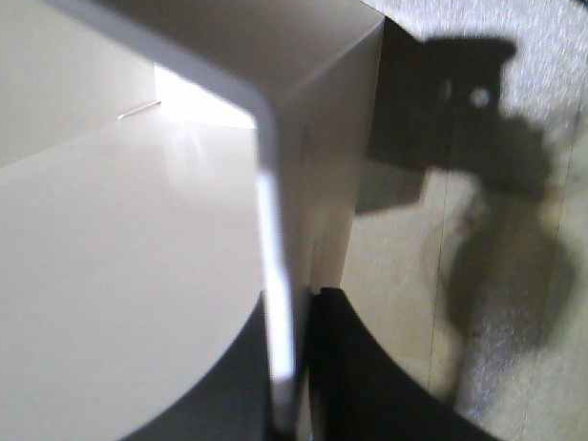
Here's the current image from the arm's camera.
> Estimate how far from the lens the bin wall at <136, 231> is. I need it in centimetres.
32.7 centimetres
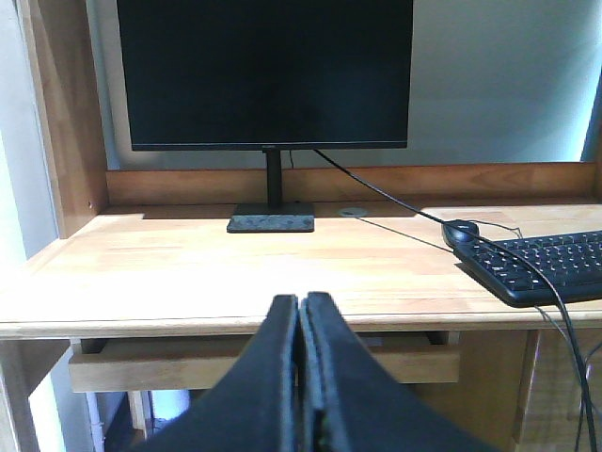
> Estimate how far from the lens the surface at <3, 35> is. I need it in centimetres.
80.8 centimetres
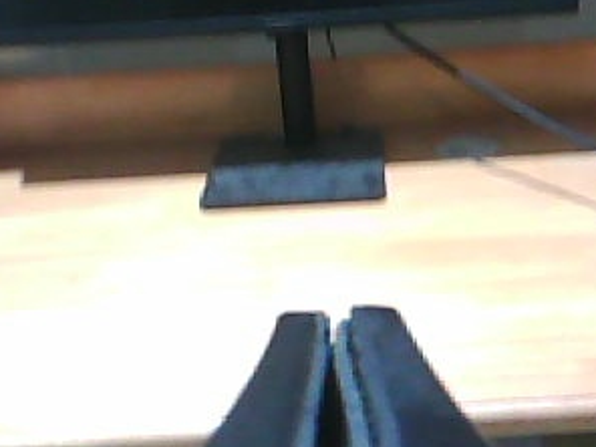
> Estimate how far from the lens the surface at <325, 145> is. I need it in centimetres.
103.3 centimetres
